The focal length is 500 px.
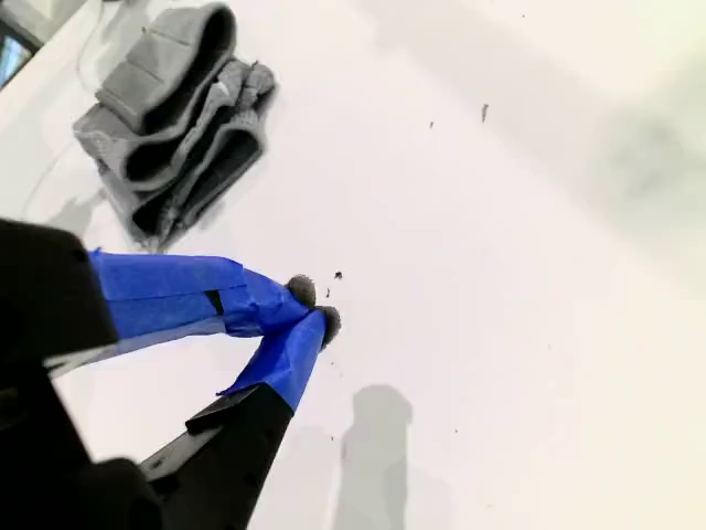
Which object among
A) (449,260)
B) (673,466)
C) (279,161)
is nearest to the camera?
(673,466)

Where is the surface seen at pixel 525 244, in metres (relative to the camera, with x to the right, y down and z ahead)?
(0.050, -0.006, 0.147)

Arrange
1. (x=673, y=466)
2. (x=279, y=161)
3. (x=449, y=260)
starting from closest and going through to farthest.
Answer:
1. (x=673, y=466)
2. (x=449, y=260)
3. (x=279, y=161)

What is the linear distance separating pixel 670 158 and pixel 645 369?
57 millimetres

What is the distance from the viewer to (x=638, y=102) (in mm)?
144

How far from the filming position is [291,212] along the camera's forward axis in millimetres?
204

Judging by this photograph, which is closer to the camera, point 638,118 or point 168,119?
point 638,118

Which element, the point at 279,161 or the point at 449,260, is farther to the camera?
the point at 279,161

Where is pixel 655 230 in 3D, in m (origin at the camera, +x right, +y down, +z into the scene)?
(0.077, -0.009, 0.130)

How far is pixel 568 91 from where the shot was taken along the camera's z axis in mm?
157

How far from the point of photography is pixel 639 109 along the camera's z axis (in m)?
0.143

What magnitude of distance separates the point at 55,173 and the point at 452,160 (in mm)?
296

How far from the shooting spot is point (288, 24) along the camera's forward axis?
256 millimetres

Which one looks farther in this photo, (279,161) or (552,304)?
(279,161)

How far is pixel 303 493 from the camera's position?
15.4cm

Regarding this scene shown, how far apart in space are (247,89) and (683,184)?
18.2 cm

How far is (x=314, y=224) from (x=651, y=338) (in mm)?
119

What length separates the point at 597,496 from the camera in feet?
0.379

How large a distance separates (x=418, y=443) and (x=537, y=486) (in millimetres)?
33

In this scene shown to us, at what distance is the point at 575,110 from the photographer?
0.503ft

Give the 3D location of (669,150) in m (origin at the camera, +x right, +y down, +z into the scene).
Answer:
(0.084, -0.031, 0.135)

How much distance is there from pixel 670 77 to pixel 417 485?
134 millimetres

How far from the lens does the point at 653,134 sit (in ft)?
0.454
